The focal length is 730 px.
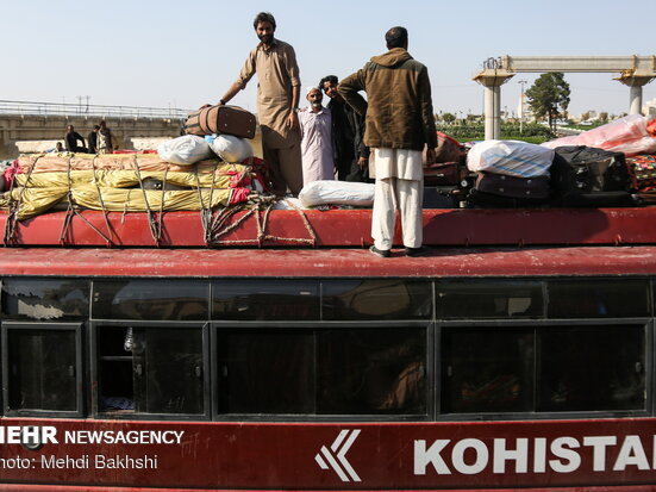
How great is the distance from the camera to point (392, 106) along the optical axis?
3921mm

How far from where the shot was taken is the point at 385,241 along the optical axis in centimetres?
384

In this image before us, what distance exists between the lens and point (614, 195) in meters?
4.15

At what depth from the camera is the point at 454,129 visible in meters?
66.6

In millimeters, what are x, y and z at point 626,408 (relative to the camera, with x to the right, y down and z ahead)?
(1514, 821, 3694)

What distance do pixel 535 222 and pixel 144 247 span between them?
218 centimetres

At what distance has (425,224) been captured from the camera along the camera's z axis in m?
4.07

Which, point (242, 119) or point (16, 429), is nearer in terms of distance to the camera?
point (16, 429)

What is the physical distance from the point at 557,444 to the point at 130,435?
7.10ft

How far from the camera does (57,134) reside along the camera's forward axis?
43227 millimetres

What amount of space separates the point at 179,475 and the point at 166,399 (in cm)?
39

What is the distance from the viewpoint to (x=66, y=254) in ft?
12.9

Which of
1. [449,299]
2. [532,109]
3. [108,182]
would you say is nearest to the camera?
[449,299]

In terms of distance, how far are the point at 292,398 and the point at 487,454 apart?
1.02 m

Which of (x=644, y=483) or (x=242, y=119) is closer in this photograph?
(x=644, y=483)

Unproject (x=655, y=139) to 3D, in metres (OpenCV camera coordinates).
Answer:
(2.03, -0.66, 4.51)

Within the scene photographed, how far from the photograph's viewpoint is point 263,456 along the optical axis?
3.68 meters

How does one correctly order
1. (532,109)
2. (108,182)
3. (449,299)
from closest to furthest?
(449,299)
(108,182)
(532,109)

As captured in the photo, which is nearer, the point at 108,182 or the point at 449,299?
the point at 449,299

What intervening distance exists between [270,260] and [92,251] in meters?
1.02

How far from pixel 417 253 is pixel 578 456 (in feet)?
4.29

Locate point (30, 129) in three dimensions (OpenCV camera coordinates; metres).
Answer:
(-17.02, -6.67, 41.76)

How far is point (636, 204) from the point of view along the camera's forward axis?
4.23 meters
